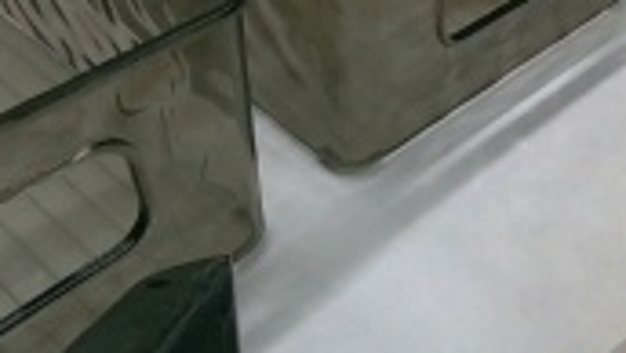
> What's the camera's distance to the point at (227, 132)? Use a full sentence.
The point at (227, 132) lies at roughly 7.2 in from the camera.
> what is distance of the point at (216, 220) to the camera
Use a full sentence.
The point at (216, 220) lies at roughly 7.8 in from the camera.
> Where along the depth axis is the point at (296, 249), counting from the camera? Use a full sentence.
From the viewpoint of this photo, the point at (296, 249) is 8.5 in away.
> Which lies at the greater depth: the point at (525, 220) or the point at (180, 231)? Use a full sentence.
Measured from the camera, the farther of the point at (525, 220) and the point at (180, 231) is the point at (525, 220).
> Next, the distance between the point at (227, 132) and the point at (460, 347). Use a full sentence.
The vector from the point at (227, 132) to the point at (460, 347) has a length of 3.0 in.
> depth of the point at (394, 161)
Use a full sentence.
The camera sees the point at (394, 161) at a depth of 9.4 in.
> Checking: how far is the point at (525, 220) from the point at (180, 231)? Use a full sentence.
The segment joining the point at (525, 220) and the point at (180, 231) has a length of 3.8 in.
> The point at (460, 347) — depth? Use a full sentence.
Seen from the camera, the point at (460, 347) lies at a depth of 7.6 in.
